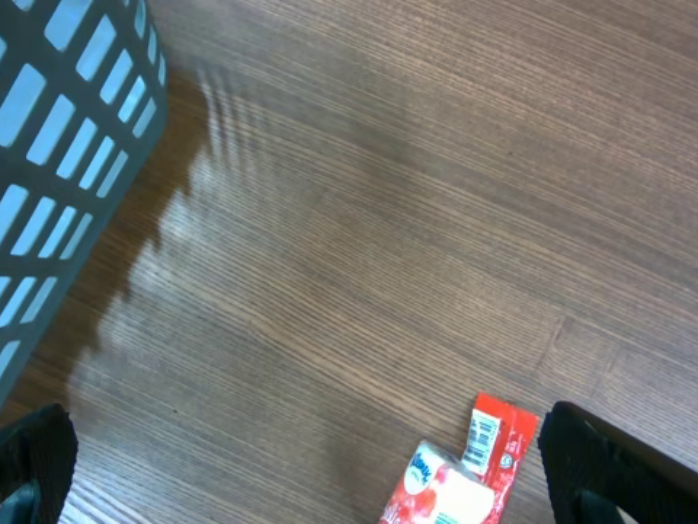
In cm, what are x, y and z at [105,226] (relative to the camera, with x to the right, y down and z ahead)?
(-14.5, -2.1, 27.0)

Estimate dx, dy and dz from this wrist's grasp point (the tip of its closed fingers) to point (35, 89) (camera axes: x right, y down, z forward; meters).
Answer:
(-0.093, -0.090, 0.050)

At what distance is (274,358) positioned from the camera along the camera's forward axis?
278 millimetres

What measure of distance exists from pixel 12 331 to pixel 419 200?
23.1cm

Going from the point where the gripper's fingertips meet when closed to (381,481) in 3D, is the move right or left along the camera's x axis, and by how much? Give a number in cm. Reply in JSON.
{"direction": "right", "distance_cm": 2.7}

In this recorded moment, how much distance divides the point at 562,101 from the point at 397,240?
138mm

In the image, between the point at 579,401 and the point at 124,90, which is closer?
the point at 124,90

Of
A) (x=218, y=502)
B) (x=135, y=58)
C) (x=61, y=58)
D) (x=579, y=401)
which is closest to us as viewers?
(x=61, y=58)

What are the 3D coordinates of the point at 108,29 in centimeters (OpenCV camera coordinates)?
(-9.1, -8.8, 17.1)

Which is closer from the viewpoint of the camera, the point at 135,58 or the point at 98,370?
the point at 135,58

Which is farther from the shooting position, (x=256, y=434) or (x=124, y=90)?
(x=256, y=434)

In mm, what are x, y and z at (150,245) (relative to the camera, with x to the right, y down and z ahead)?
(-122, -10, 280)

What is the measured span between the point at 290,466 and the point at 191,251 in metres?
0.141

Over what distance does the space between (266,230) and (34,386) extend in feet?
0.552

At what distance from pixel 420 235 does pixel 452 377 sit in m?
0.087

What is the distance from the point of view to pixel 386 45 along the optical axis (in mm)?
304

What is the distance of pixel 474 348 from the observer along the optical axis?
288mm

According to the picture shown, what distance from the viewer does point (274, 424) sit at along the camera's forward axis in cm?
27.4

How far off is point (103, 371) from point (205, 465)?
8.2 centimetres

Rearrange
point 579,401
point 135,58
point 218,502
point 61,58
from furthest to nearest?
1. point 579,401
2. point 218,502
3. point 135,58
4. point 61,58

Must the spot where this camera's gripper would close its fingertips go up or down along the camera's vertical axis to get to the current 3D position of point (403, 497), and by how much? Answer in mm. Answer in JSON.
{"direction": "down", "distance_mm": 94}

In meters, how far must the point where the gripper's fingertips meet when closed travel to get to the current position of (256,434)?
0.196

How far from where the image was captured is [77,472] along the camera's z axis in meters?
0.264

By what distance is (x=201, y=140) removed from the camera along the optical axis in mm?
290

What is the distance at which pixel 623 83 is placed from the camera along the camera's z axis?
312 millimetres

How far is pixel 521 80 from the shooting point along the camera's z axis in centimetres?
30.8

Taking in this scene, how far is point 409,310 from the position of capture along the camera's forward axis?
28.7 centimetres
